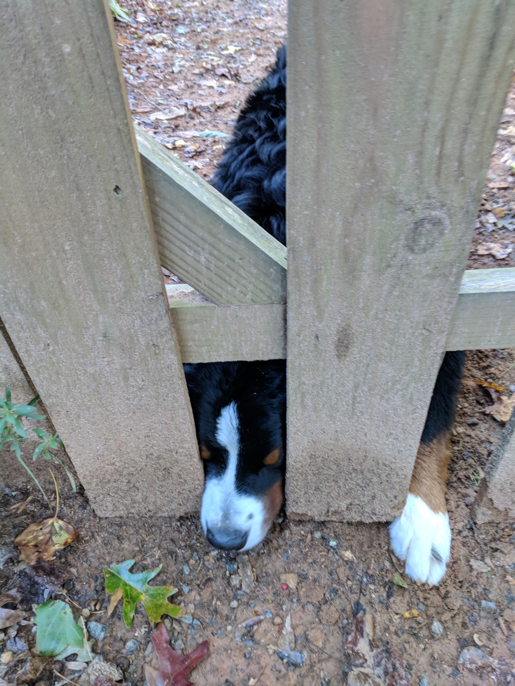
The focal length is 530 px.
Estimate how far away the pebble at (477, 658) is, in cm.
54.5
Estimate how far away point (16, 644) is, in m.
0.535
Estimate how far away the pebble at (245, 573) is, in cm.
61.5
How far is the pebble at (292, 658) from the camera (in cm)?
54.8
